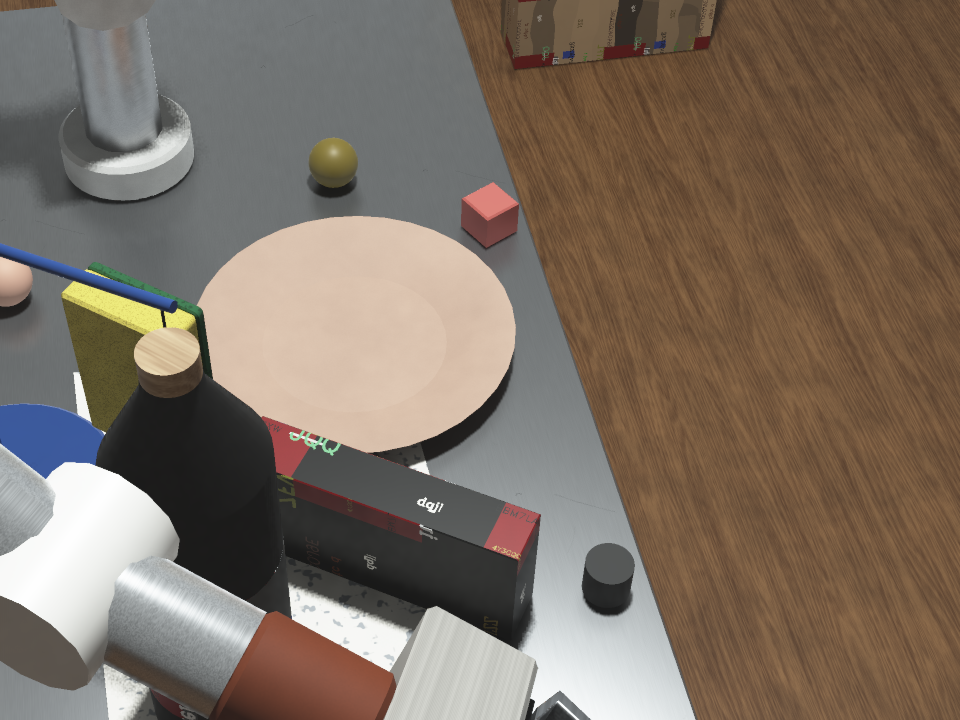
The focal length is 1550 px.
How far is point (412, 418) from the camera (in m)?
1.082
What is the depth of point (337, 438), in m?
1.063
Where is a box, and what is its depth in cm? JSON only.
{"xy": [404, 531], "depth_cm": 93.9}
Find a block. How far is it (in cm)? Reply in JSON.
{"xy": [489, 214], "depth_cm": 119.6}
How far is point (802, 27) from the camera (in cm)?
257.7
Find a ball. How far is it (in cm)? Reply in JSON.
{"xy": [333, 162], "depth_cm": 122.8}
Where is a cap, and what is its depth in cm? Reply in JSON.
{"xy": [608, 575], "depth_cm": 98.3}
